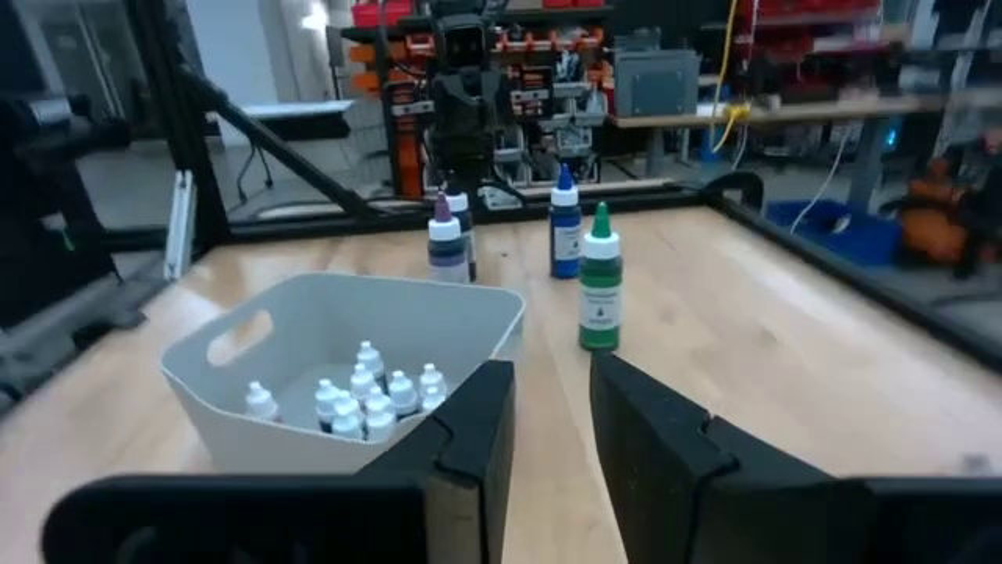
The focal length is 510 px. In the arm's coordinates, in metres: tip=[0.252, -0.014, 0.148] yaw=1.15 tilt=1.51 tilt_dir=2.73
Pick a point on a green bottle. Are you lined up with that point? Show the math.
Green bottle: pixel (600, 257)
Going straight down, the gripper lands: below the image
Offset right in the image ≈ 0.058 m
Offset up in the image ≈ 0.263 m
Image right, in the arm's axes = (cos(yaw), sin(yaw)) = (cos(1.15), sin(1.15)) = (0.408, 0.913)
Image up, in the arm's axes = (-sin(yaw), cos(yaw)) = (-0.913, 0.408)
Move = offset right × image right + offset up × image up = 0.058 × (0.408, 0.913) + 0.263 × (-0.913, 0.408) = (-0.216, 0.160) m
Goal = tip + move = (0.252, -0.014) + (-0.216, 0.160) = (0.036, 0.146) m
Distance to move = √((-0.216)² + 0.160²) = 0.269 m
Lined up (within 0.02 m)? 0.269 ≥ 0.02, so no
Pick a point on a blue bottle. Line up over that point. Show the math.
Blue bottle: pixel (565, 209)
Going straight down, the gripper lands: below the image
Offset right in the image ≈ 0.049 m
Offset up in the image ≈ 0.414 m
Image right, in the arm's axes = (cos(yaw), sin(yaw)) = (cos(1.15), sin(1.15)) = (0.408, 0.913)
Image up, in the arm's axes = (-sin(yaw), cos(yaw)) = (-0.913, 0.408)
Move = offset right × image right + offset up × image up = 0.049 × (0.408, 0.913) + 0.414 × (-0.913, 0.408) = (-0.358, 0.214) m
Goal = tip + move = (0.252, -0.014) + (-0.358, 0.214) = (-0.106, 0.200) m
Distance to move = √((-0.358)² + 0.214²) = 0.417 m
Lined up to begin with (within 0.02 m)? 0.417 ≥ 0.02, so no
